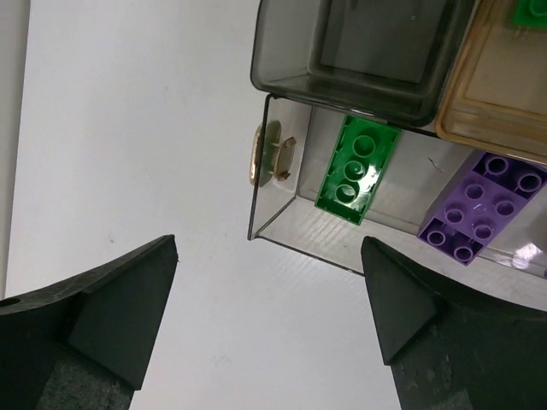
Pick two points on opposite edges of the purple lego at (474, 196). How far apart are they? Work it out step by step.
Real size ≈ 3.5 cm
Edges: (452, 178), (506, 224)
Apparent size = √((506 - 452)² + (224 - 178)²) = 71 px
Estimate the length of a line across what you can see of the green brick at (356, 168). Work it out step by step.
Real size ≈ 3.2 cm
Edges: (331, 158), (381, 178)
Apparent size = √((381 - 331)² + (178 - 158)²) = 54 px
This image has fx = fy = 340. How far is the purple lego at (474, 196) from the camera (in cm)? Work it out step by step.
Distance from the camera = focal length × real size / apparent size = 340 × 3.5 / 71 = 16.8 cm
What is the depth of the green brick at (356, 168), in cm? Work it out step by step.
Distance from the camera = focal length × real size / apparent size = 340 × 3.2 / 54 = 20.1 cm
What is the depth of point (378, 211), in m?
0.22
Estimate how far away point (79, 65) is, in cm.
28.3
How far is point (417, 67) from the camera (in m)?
0.18
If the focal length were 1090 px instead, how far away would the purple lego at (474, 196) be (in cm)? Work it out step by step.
Distance from the camera = focal length × real size / apparent size = 1090 × 3.5 / 71 = 53.7 cm
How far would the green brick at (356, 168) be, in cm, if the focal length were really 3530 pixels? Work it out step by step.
Distance from the camera = focal length × real size / apparent size = 3530 × 3.2 / 54 = 209.2 cm
